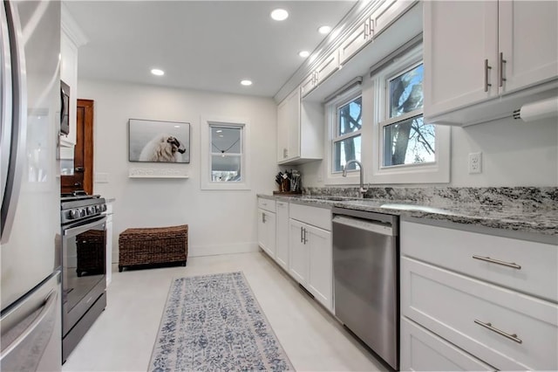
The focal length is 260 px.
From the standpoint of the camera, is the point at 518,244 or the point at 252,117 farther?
the point at 252,117

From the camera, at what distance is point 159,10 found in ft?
7.27

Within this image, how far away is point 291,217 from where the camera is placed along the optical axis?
2805 millimetres

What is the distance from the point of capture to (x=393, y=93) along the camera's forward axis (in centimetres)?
243

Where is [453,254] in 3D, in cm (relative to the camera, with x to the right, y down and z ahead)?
(72, 28, 108)

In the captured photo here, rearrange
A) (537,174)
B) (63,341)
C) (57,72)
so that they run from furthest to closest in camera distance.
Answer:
(63,341) → (537,174) → (57,72)

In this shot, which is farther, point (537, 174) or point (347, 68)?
point (347, 68)

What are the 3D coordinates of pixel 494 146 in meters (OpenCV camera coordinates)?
(1.23, -0.23, 1.50)

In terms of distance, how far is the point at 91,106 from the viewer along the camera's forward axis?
359 centimetres

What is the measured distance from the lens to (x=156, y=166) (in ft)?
12.6

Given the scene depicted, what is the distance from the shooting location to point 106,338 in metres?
1.84

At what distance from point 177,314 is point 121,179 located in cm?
236

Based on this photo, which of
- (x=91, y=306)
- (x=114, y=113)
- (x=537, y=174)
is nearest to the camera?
(x=537, y=174)

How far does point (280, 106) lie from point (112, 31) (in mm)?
2377

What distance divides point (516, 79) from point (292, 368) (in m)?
1.80

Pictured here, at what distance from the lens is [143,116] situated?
3.79 metres

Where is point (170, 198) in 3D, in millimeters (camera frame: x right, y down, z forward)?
(-1611, 188, 3898)

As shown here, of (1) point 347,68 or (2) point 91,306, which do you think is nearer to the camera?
(2) point 91,306

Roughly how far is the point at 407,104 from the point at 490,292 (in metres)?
1.74

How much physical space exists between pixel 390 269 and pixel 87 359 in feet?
6.19

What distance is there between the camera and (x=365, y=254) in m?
1.57

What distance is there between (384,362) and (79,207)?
2203mm

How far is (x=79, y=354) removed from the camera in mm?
1663
